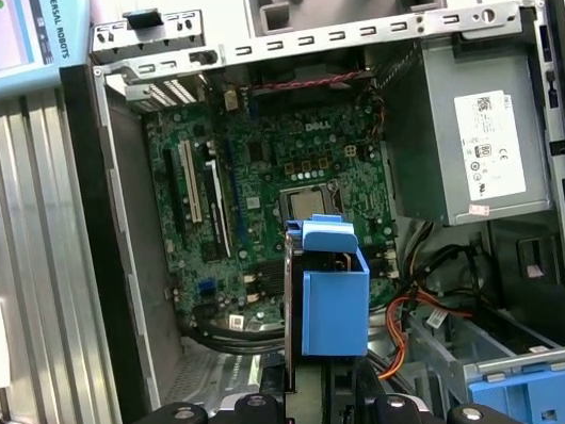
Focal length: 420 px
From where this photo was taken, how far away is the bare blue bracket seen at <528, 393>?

30.2 cm

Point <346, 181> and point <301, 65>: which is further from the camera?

point <346, 181>

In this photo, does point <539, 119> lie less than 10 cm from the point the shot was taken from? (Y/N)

N

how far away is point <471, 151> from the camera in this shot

30.7 cm

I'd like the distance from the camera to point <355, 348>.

12.4 cm

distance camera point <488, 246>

45.9 cm

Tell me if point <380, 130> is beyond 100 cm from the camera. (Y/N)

N

